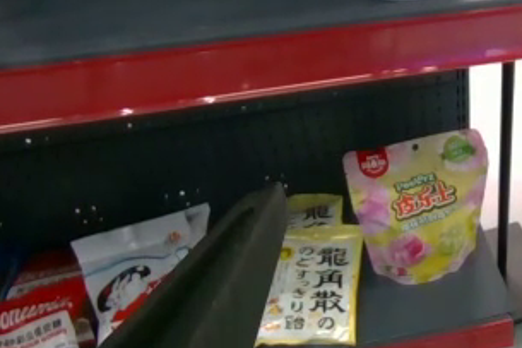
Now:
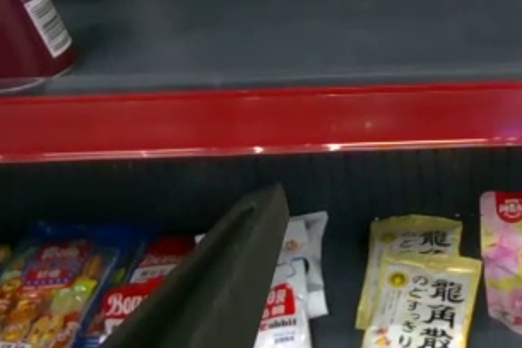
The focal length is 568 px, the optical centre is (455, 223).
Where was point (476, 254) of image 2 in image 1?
[352, 215]
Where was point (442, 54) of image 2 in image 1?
[263, 12]
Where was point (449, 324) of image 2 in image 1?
[337, 285]
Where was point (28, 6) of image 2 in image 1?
out of view
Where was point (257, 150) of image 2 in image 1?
[102, 115]
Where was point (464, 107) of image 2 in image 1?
[288, 55]
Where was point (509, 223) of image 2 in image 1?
[373, 179]
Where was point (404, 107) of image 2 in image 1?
[234, 60]
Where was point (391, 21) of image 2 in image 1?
out of view
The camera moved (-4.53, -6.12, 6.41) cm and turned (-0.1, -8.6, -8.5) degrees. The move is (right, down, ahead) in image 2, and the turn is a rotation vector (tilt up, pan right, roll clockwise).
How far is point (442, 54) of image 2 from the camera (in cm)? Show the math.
In image 1: (263, 12)
Lens distortion: small
With the camera's turn undone = (263, 12) rotated by (0.1, 8.6, 8.5) degrees = (385, -1)
Parallax in x = 385 - 442 = -57 px
Pixels from centre = 385 - 455 = -70 px
Depth = (focal length * move right - pixels from centre * move ahead) / parallax = (568 * (-4.53) - (-70) * 6.41) / (-57) = (-2573.04 - (-448.7)) / (-57) = -2124.34 / (-57) = 37.3 cm
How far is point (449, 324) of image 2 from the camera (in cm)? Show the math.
In image 1: (337, 285)
Lens distortion: small
With the camera's turn undone = (337, 285) rotated by (0.1, 8.6, 8.5) degrees = (416, 271)
Parallax in y = 271 - 324 = -53 px
Pixels from centre = 271 - 223 = 48 px
Depth = (focal length * move down - pixels from centre * move ahead) / parallax = (568 * (-6.12) - 48 * 6.41) / (-53) = (-3476.16 - 307.68) / (-53) = -3783.84 / (-53) = 71.4 cm
